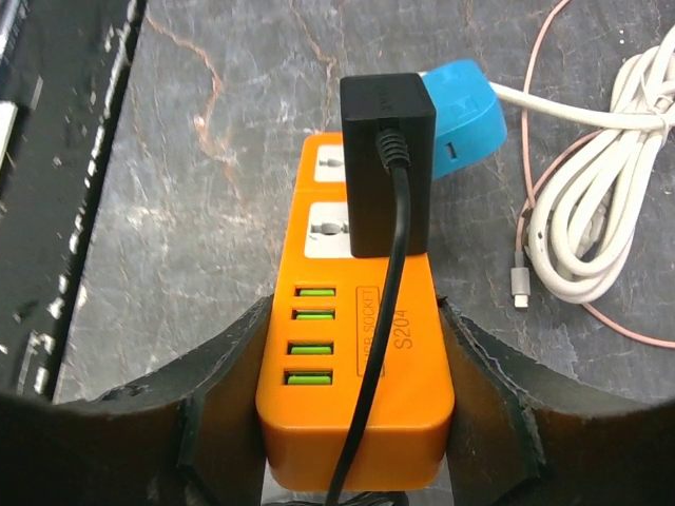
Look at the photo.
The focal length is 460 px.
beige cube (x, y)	Not in the image
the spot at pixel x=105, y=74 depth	25.9 cm
